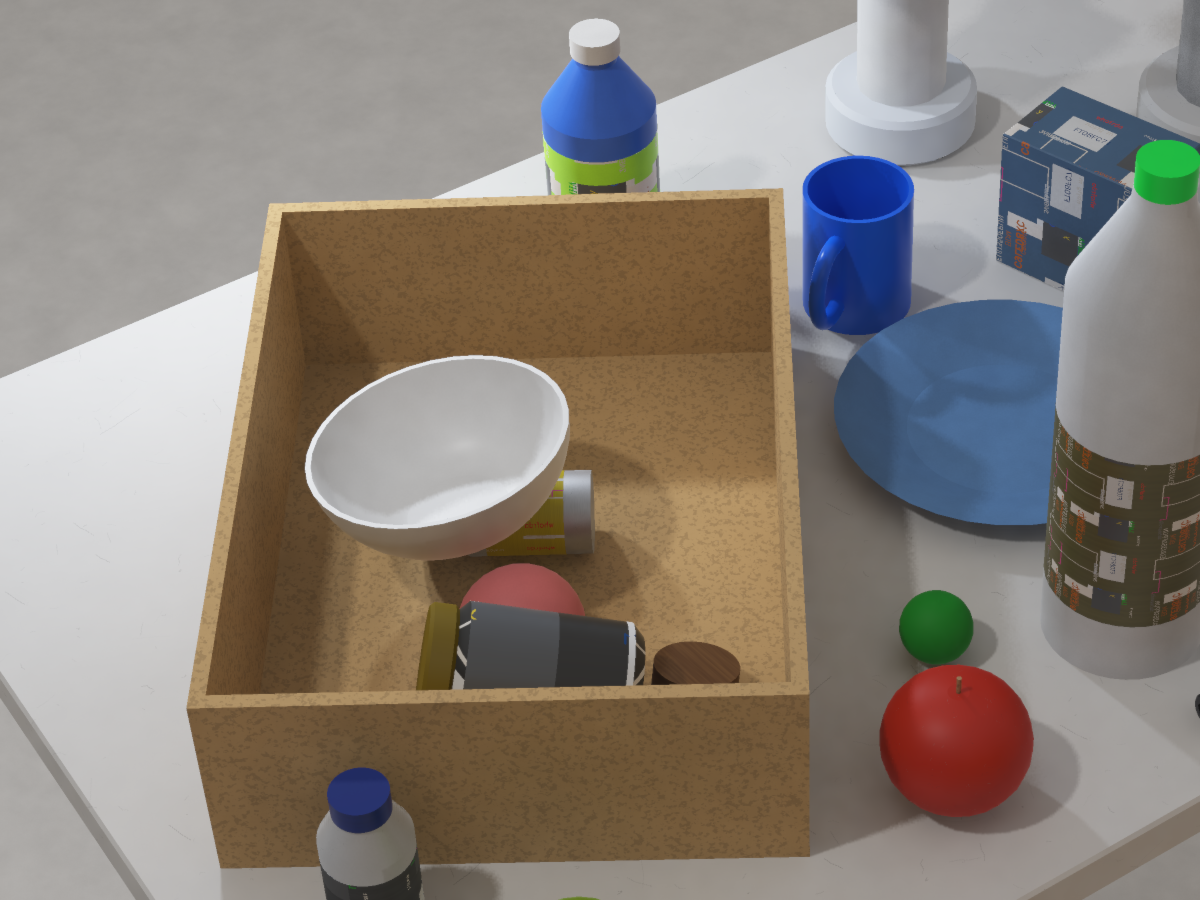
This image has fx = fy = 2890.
- farther target (the bottle at (1130,435), the plate at (958,409)): plate
- farther target (the spot at (693,33), the bowl at (441,456)): spot at (693,33)
- farther target (the spot at (117,122), the spot at (702,504)): spot at (117,122)
- farther target (the spot at (392,18), the mug at (857,244)): spot at (392,18)
- farther target (the spot at (539,90), the spot at (947,134)): spot at (539,90)
- the spot at (1136,206) depth value (meters): 1.38
